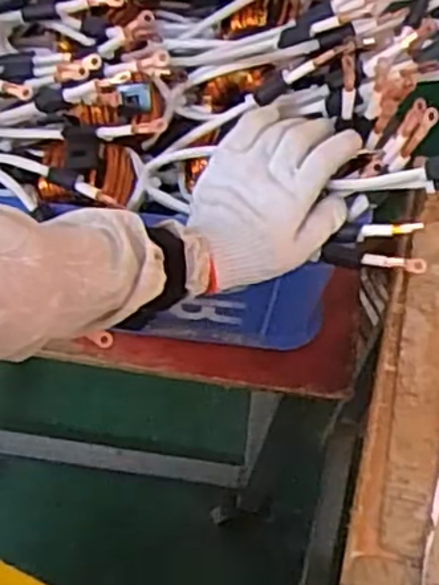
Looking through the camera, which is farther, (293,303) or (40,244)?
(293,303)

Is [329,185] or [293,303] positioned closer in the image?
[329,185]

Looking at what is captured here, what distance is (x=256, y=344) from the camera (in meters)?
0.818

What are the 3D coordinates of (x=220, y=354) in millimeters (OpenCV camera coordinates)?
(1, 66, 818)

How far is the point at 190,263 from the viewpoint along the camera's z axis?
563mm

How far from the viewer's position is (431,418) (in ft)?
2.326

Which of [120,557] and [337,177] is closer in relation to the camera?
[337,177]

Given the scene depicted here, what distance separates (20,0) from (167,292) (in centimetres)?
32.0

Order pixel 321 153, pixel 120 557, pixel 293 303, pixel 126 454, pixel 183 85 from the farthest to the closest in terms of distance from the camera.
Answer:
pixel 120 557, pixel 126 454, pixel 293 303, pixel 183 85, pixel 321 153

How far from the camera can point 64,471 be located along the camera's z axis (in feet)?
4.535

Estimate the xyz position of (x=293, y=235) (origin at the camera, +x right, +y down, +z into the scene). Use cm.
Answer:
(5.7, -4.4, 60.9)

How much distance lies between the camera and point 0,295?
42.0 centimetres

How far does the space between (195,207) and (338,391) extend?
288 millimetres

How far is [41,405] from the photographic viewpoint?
1517 millimetres

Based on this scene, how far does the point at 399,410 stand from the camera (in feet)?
2.328

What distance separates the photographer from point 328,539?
1337 millimetres

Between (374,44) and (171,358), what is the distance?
35.6cm

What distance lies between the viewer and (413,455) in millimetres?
685

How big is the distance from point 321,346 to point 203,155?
27.4 centimetres

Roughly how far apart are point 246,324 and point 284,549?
762mm

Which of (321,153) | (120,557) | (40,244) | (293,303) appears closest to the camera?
(40,244)

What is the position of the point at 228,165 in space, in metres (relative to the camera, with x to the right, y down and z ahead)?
(0.007, -0.098, 0.611)
